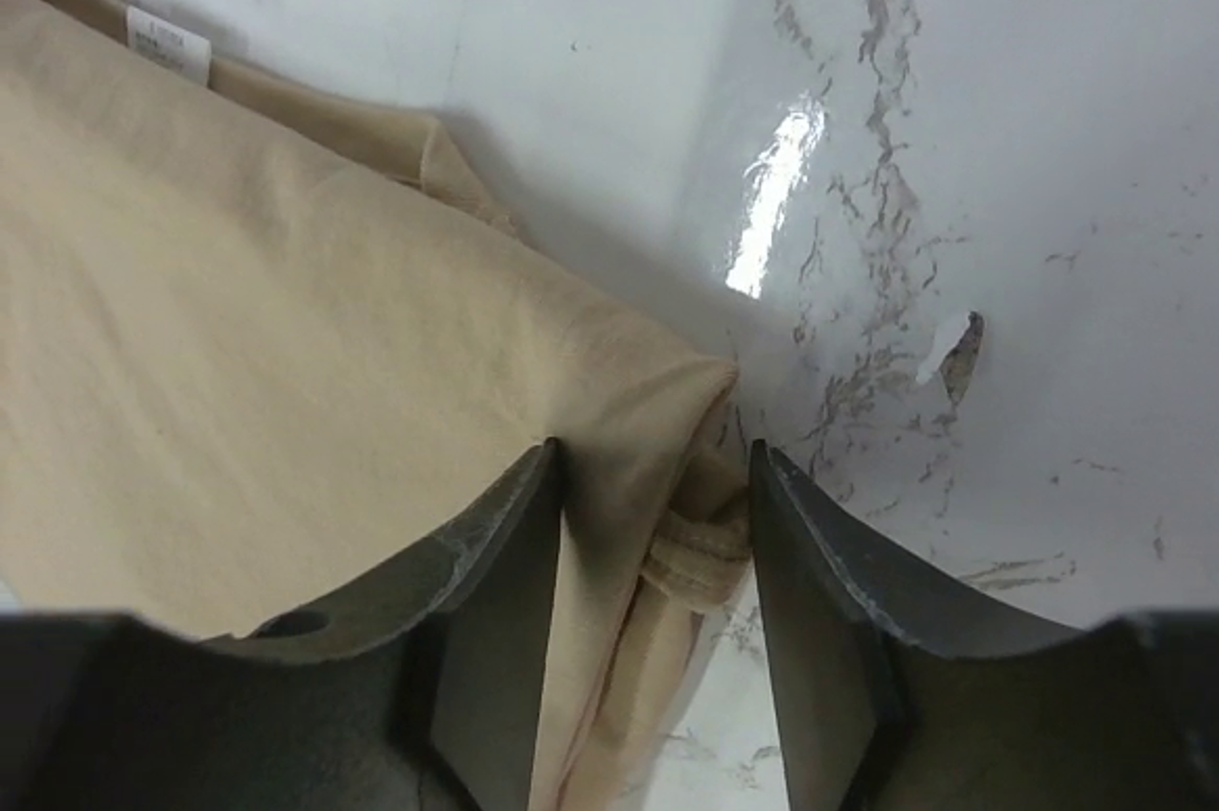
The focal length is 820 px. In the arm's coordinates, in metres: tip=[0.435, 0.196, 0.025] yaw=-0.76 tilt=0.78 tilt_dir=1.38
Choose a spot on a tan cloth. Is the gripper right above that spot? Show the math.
Tan cloth: at (281, 354)
Where the gripper would land: (654, 469)
Offset right in the picture ≈ -0.092 m
Offset up in the picture ≈ 0.014 m
Picture right, in the arm's axes = (cos(yaw), sin(yaw)) = (cos(-0.76), sin(-0.76)) = (0.725, -0.689)
Picture up, in the arm's axes = (-sin(yaw), cos(yaw)) = (0.689, 0.725)
Move = offset right · picture right + offset up · picture up = -0.092 · (0.725, -0.689) + 0.014 · (0.689, 0.725) = (-0.057, 0.074) m
Goal = tip + move = (0.435, 0.196) + (-0.057, 0.074) = (0.378, 0.270) m
Distance to move = √((-0.057)² + 0.074²) = 0.093 m
Lined up (within 0.02 m)? 0.093 ≥ 0.02, so no
